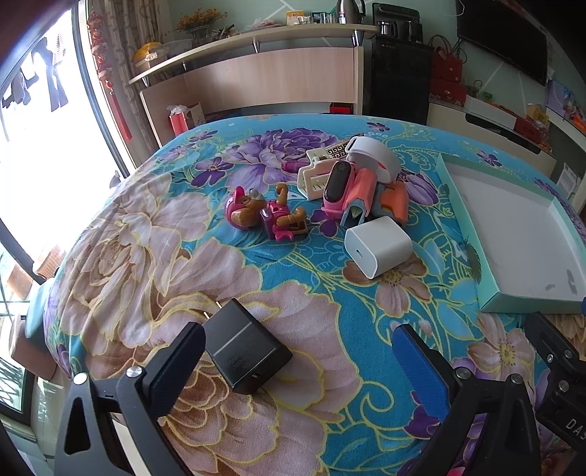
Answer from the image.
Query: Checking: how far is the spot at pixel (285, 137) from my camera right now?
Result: Looks like 353 millimeters.
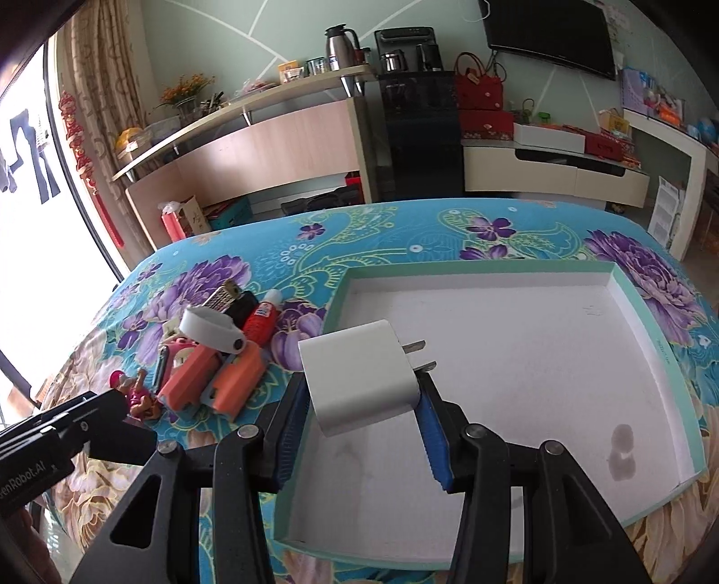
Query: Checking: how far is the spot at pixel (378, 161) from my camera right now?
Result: Looks like 1377 millimeters.
